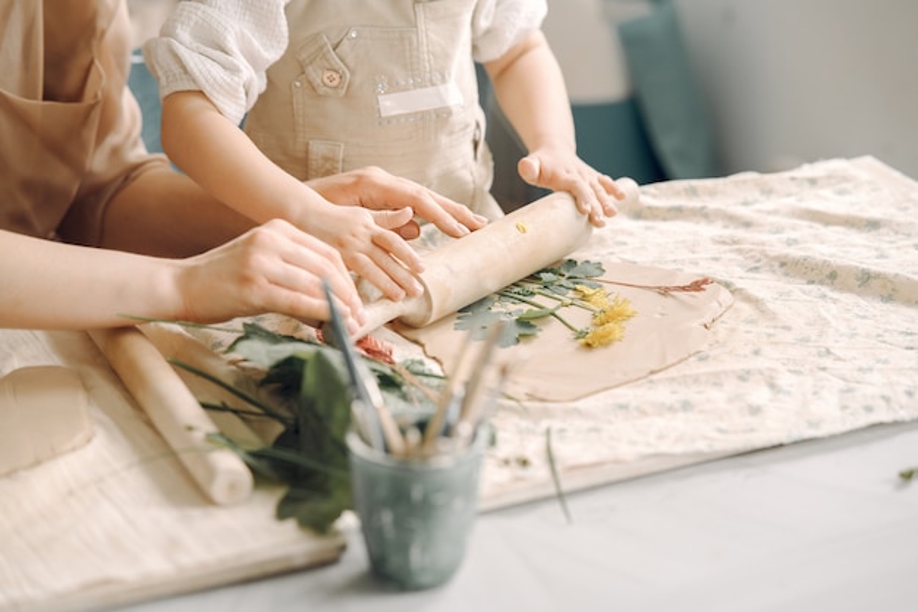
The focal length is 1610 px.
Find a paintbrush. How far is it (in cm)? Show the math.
Pixel: (364, 391)
Edge pixels: (323, 281), (392, 454)
Span in pixels = sqrt((392 - 323)**2 + (454 - 281)**2) = 186 px
True span ~ 12.6 cm
Distance from the camera = focal length * true span / span in pixels = 1610 * 12.6 / 186 = 109.1 cm
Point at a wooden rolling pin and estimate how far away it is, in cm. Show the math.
Pixel: (493, 259)
Edge pixels: (358, 335), (634, 182)
Span in pixels = sqrt((634 - 358)**2 + (335 - 182)**2) = 316 px
True span ~ 30.0 cm
Distance from the camera = focal length * true span / span in pixels = 1610 * 30.0 / 316 = 152.8 cm
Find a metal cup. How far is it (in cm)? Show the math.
Pixel: (415, 511)
Edge pixels: (414, 458), (417, 589)
Span in pixels = sqrt((417 - 414)**2 + (589 - 458)**2) = 131 px
True span ~ 8.8 cm
Distance from the camera = focal length * true span / span in pixels = 1610 * 8.8 / 131 = 108.2 cm
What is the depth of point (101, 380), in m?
1.354
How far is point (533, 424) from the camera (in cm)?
129.9
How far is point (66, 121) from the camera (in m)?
1.708
